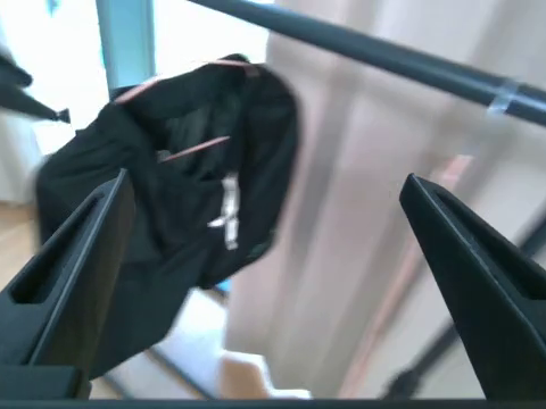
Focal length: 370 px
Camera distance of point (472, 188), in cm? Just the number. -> 55.6
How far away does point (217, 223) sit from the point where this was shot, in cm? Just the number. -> 59.5
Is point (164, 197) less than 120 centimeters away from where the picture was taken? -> Yes
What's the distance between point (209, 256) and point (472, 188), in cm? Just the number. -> 42.9
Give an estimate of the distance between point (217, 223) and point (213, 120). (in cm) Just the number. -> 17.0
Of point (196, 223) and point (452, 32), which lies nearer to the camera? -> point (452, 32)
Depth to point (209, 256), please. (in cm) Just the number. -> 64.7
